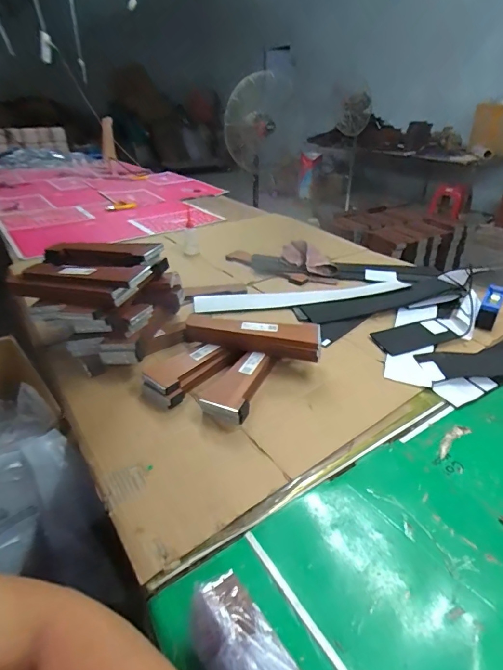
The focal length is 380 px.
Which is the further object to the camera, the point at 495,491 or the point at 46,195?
the point at 46,195

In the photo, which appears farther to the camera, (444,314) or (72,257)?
(444,314)

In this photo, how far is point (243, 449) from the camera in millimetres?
671

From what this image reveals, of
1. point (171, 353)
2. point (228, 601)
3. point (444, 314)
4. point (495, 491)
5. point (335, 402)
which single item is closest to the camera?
point (228, 601)

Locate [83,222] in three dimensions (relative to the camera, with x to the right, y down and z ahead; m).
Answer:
(-0.753, -0.505, 1.714)

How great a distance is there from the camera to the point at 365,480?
626 mm

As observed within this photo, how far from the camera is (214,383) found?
31.13 inches

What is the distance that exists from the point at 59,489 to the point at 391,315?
2.858 ft

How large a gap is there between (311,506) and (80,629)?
350mm

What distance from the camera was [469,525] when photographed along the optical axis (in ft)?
1.824

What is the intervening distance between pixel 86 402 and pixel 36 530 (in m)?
0.246

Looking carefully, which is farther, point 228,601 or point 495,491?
point 495,491

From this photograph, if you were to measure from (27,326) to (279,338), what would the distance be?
1.942 feet

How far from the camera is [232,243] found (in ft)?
5.207

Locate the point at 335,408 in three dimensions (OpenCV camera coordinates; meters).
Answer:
(0.167, 0.147, 0.763)

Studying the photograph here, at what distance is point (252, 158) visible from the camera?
225.4 cm

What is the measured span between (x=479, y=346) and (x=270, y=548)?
0.714m

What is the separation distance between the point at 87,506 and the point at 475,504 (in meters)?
0.704

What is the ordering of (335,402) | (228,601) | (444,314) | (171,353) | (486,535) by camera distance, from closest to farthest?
1. (228,601)
2. (486,535)
3. (335,402)
4. (171,353)
5. (444,314)

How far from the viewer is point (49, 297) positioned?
77.7 centimetres

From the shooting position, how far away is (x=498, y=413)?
0.736 m

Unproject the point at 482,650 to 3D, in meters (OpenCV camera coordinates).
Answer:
(0.260, 0.355, 0.430)

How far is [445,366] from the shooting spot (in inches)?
33.17
